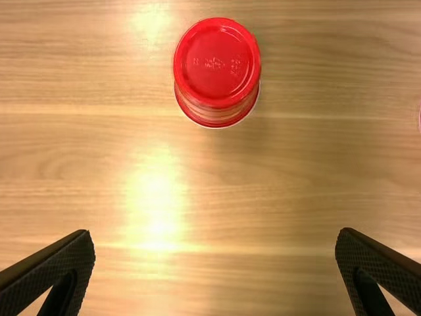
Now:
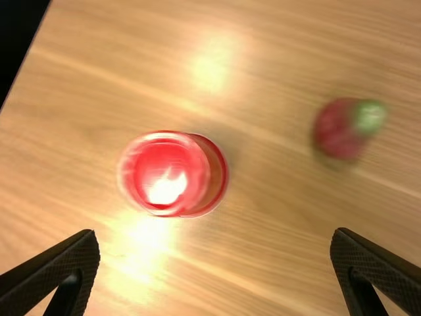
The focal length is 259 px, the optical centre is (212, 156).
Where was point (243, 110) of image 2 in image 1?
[116, 95]
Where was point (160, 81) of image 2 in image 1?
[25, 95]
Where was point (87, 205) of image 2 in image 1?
[17, 233]
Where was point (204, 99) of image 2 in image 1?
[75, 97]
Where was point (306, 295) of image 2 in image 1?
[236, 238]
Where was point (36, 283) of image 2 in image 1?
on the gripper
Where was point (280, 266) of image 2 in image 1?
[205, 223]
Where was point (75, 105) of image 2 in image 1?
out of view
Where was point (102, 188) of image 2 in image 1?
[23, 214]
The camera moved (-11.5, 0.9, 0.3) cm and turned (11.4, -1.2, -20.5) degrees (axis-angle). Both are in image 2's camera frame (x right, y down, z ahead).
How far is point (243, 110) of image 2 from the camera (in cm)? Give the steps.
Match in image 1: (116, 95)
Lens distortion: small
With the camera's turn undone = (116, 95) rotated by (-11.4, 1.2, 20.5) degrees = (143, 120)
Shift in x = 143 - 243 = -100 px
Pixels from centre = 143 - 212 = -69 px
Depth = (focal length × move right - pixels from centre × move ahead) / shift = (259 × (-11.5) - (-69) × 0.3) / (-100) = (-2978.5 - (-20.7)) / (-100) = -2957.8 / (-100) = 29.6 cm
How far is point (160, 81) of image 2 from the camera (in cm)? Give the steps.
Match in image 1: (25, 95)
Lens distortion: small
With the camera's turn undone = (25, 95) rotated by (-11.4, 1.2, 20.5) degrees = (64, 91)
Shift in x = 64 - 160 = -96 px
Pixels from centre = 64 - 212 = -148 px
Depth = (focal length × move right - pixels from centre × move ahead) / shift = (259 × (-11.5) - (-148) × 0.3) / (-96) = (-2978.5 - (-44.4)) / (-96) = -2934.1 / (-96) = 30.6 cm
